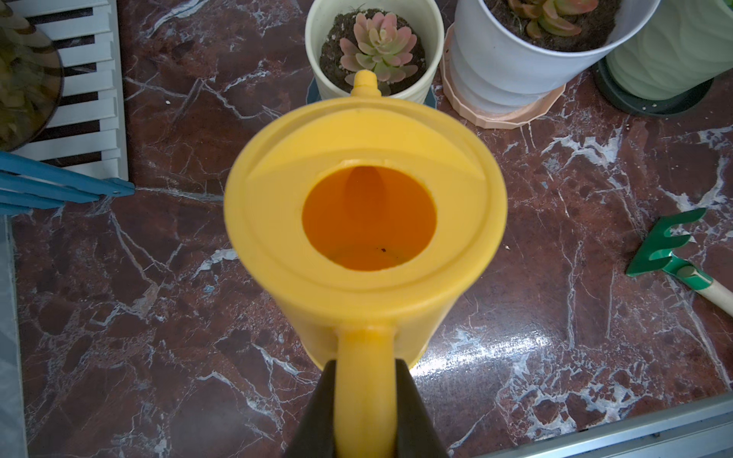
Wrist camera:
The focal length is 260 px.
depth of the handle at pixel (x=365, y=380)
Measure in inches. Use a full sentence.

Measured from the camera, the handle at pixel (x=365, y=380) is 2.4 inches away.

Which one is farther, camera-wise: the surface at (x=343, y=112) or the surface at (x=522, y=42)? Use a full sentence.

Measured from the camera, the farther of the surface at (x=343, y=112) and the surface at (x=522, y=42) is the surface at (x=522, y=42).

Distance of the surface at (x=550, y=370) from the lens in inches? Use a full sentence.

In this image, the depth of the surface at (x=550, y=370) is roughly 10.3 inches.

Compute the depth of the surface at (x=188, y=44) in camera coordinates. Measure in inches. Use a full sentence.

From the lens, the surface at (x=188, y=44) is about 11.7 inches away.

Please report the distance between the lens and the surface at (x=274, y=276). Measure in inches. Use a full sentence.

The distance between the lens and the surface at (x=274, y=276) is 2.6 inches.

